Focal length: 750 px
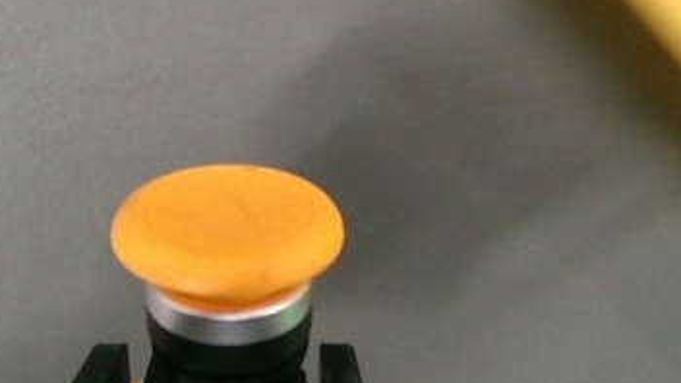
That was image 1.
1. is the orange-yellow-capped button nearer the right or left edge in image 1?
Left
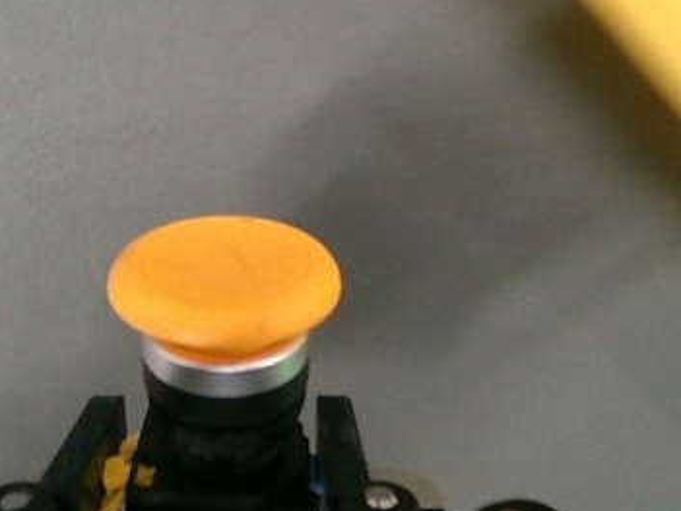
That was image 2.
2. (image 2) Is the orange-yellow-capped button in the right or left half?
Left
